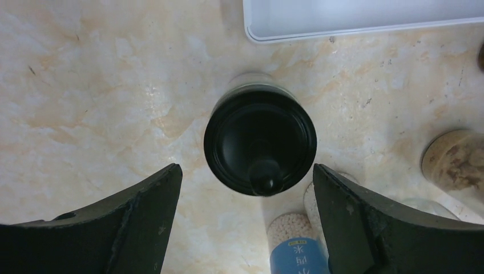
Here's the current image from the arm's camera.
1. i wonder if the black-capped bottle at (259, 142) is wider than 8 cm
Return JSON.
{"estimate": false}
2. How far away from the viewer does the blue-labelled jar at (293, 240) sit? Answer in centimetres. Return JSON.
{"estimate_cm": 23.8}
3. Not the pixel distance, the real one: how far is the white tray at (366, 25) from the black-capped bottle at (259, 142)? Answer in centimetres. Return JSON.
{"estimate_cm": 16.4}
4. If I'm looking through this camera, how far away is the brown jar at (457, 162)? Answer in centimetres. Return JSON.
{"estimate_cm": 22.4}
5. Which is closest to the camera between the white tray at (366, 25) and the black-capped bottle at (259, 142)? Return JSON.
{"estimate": "black-capped bottle"}
